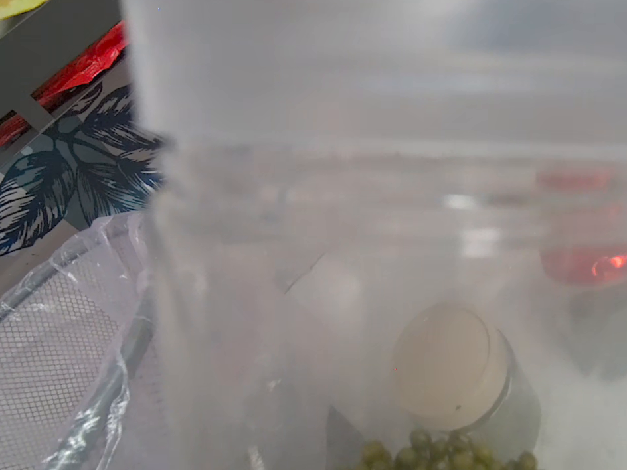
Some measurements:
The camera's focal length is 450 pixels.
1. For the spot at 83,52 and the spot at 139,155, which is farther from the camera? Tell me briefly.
the spot at 139,155
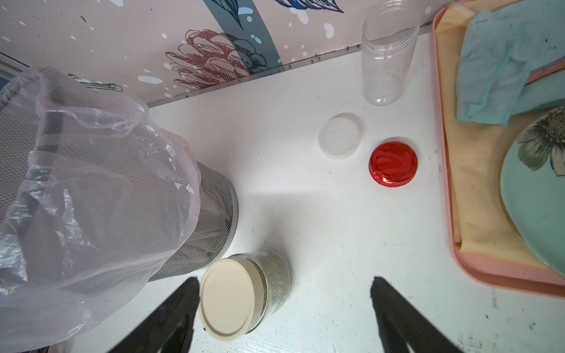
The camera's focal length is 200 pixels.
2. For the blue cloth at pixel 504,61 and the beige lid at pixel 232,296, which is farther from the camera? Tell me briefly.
the blue cloth
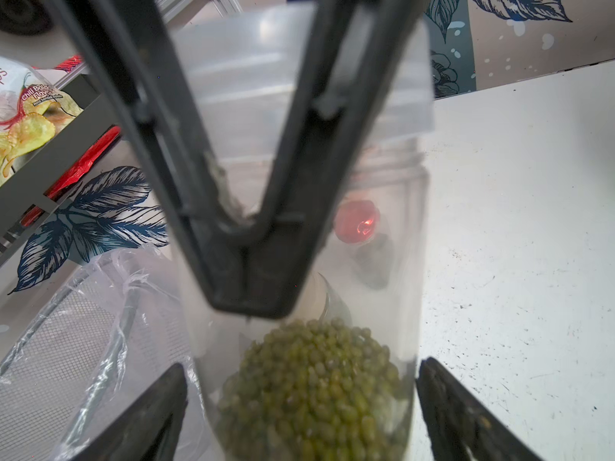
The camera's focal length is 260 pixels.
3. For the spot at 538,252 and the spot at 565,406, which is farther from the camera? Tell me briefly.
the spot at 538,252
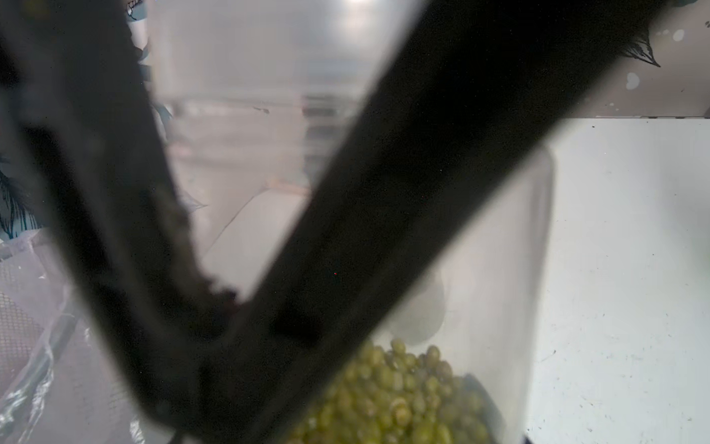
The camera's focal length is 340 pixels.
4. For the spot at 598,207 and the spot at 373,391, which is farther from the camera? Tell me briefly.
the spot at 598,207
